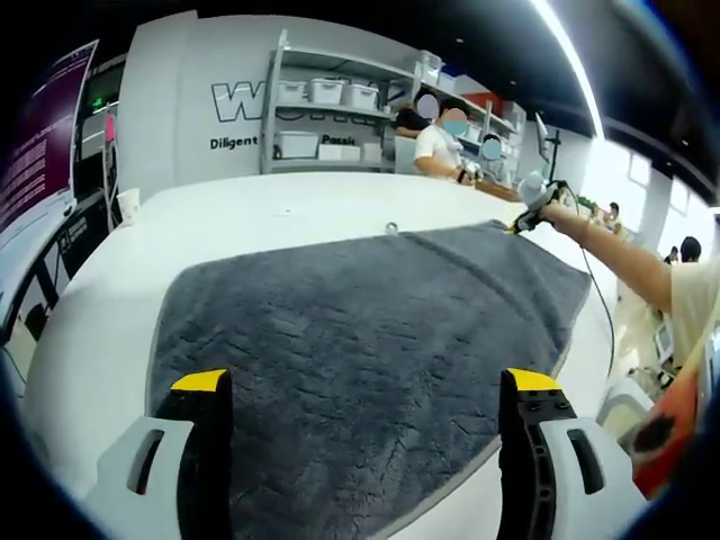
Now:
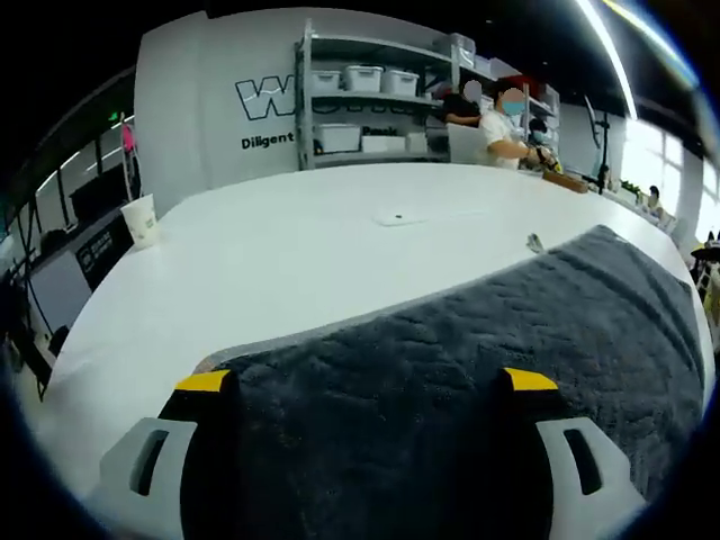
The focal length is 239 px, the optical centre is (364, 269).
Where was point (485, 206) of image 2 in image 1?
[365, 204]
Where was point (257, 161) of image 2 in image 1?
[222, 162]
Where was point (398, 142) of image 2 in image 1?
[353, 151]
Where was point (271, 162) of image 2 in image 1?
[235, 163]
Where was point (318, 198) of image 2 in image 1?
[250, 198]
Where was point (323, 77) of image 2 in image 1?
[289, 87]
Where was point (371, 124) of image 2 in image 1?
[332, 133]
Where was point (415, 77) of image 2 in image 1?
[375, 91]
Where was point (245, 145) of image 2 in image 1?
[213, 145]
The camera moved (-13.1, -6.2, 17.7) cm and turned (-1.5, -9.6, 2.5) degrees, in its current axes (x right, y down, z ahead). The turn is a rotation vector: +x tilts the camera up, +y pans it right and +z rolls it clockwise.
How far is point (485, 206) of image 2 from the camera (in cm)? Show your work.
Same point in image 1: (365, 204)
Lens distortion: too large to triangulate
Estimated depth ≈ 38.6 cm
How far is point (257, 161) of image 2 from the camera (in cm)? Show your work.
Same point in image 1: (222, 162)
Lens distortion: too large to triangulate
Estimated depth ≈ 202.5 cm
